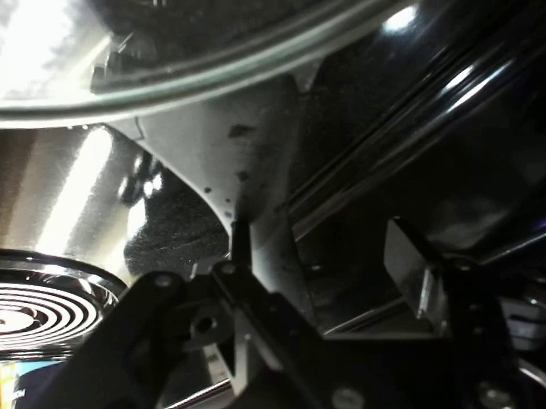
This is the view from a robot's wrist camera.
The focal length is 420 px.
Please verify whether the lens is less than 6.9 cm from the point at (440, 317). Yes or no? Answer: no
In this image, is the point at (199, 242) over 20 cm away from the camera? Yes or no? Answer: yes
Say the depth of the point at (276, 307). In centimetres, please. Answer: 9.9 cm
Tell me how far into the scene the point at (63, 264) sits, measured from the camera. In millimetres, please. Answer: 331 mm
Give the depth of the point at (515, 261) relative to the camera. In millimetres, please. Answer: 222 mm
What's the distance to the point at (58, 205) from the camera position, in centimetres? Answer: 26.7 cm
